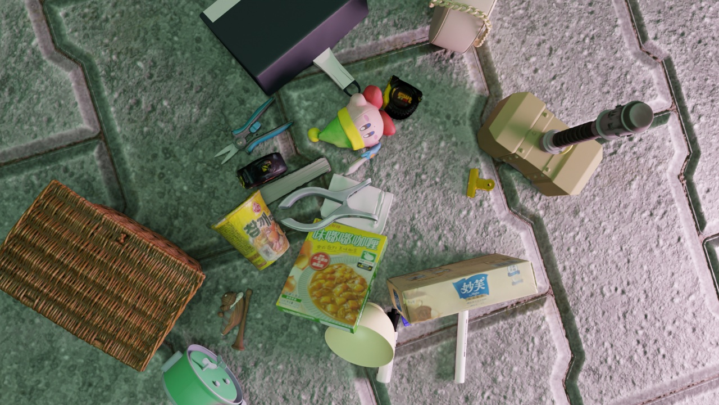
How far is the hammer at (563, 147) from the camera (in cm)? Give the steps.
Edge pixels: (487, 117), (646, 130)
Actual size across the line of sight: about 23.9 cm
Size in the image = sqrt((646 - 487)^2 + (130 - 117)^2) = 160 px
Focal length: about 520 px
Depth = focal length * actual size / size in the image = 520 * 23.9 / 160 = 77.7 cm
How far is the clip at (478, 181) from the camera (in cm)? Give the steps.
Edge pixels: (473, 168), (473, 197)
Actual size across the line of sight: about 5.2 cm
Size in the image = 197 - 168 = 29 px
Depth = focal length * actual size / size in the image = 520 * 5.2 / 29 = 93.2 cm
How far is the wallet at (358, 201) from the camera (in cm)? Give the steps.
Edge pixels: (324, 199), (386, 221)
Actual size across the line of sight: about 11.5 cm
Size in the image = sqrt((386 - 324)^2 + (221 - 199)^2) = 66 px
Depth = focal length * actual size / size in the image = 520 * 11.5 / 66 = 90.6 cm
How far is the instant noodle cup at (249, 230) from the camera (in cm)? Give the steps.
Edge pixels: (234, 208), (275, 261)
Actual size across the line of sight: about 11.0 cm
Size in the image = sqrt((275 - 234)^2 + (261 - 208)^2) = 67 px
Depth = focal length * actual size / size in the image = 520 * 11.0 / 67 = 85.4 cm
